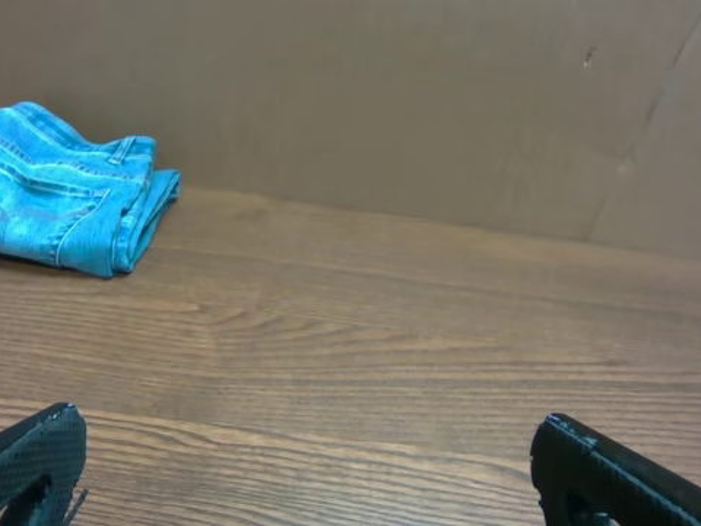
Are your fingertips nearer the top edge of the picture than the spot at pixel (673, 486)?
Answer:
yes
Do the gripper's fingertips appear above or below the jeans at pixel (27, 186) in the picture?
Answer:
below
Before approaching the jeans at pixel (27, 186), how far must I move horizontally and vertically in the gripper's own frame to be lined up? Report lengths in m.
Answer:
0.26 metres to the left, 0.05 metres down
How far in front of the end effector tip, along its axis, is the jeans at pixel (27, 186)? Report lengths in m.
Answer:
approx. 0.34 metres
